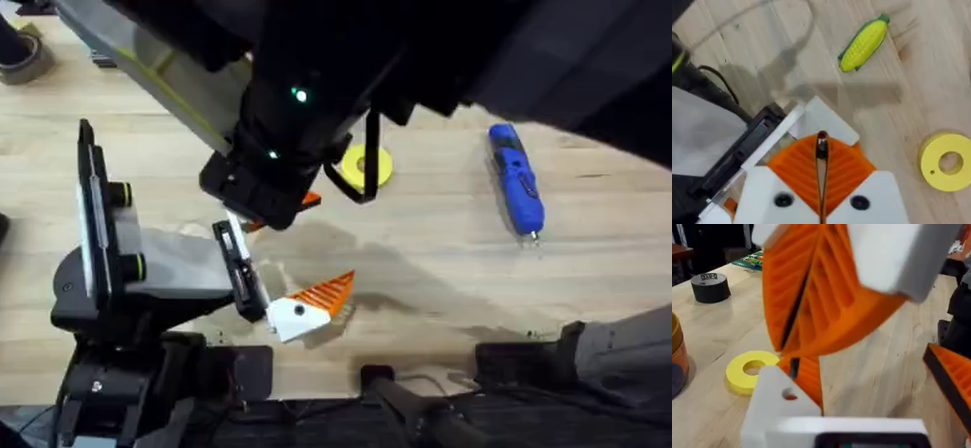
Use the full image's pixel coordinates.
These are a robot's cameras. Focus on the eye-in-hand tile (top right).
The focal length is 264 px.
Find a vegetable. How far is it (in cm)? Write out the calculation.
Location: (863, 43)
Edges: (842, 70), (888, 15)
Span in the image = √((888 − 842)² + (70 − 15)²) = 72 px
True span ≈ 9.5 cm
Depth = focal length × true span ÷ span in the image = 264 × 9.5 ÷ 72 = 34.8 cm
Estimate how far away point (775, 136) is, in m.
0.217
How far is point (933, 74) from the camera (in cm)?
39.1
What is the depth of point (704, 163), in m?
0.205
